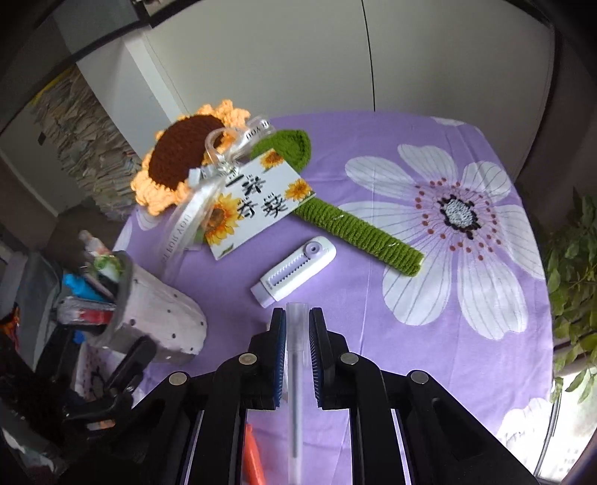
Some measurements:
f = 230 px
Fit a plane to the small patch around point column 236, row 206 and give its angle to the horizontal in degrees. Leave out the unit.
6
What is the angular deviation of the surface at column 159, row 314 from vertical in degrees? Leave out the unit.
1
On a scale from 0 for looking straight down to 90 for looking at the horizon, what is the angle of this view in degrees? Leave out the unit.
34
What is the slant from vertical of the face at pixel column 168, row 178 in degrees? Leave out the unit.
32
